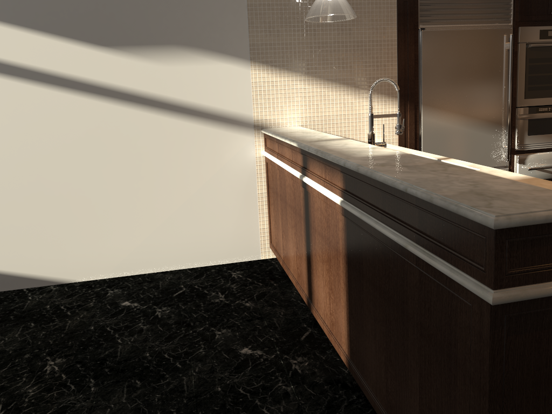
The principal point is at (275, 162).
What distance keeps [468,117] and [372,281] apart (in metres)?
2.83

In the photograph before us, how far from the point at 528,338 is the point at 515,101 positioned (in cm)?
360

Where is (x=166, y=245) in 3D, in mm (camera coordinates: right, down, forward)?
(-871, 662, 3798)

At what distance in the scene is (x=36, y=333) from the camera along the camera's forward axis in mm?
2902

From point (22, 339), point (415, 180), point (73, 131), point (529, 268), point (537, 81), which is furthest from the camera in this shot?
point (537, 81)

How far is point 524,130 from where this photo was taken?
170 inches

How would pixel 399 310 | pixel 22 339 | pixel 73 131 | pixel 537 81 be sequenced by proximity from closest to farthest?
pixel 399 310 < pixel 22 339 < pixel 73 131 < pixel 537 81

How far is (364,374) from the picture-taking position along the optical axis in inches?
80.6

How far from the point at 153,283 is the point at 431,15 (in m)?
3.15

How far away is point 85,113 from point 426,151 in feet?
9.22

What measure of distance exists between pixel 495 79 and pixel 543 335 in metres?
3.48

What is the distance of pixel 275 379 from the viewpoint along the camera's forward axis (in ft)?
7.65

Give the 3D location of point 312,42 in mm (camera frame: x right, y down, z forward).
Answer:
(297, -962, 3823)

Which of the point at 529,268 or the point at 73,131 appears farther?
the point at 73,131

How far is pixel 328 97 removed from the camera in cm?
391

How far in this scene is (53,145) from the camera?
138 inches

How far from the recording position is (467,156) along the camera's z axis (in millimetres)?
4263

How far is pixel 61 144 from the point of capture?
3.53 metres

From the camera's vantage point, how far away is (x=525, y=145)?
4349 mm

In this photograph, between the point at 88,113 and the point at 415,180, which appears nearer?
the point at 415,180

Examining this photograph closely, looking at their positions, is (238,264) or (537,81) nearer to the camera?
(238,264)

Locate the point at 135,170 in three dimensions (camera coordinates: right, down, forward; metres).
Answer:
(-1.08, 0.06, 3.67)

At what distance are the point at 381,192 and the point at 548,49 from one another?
347 centimetres
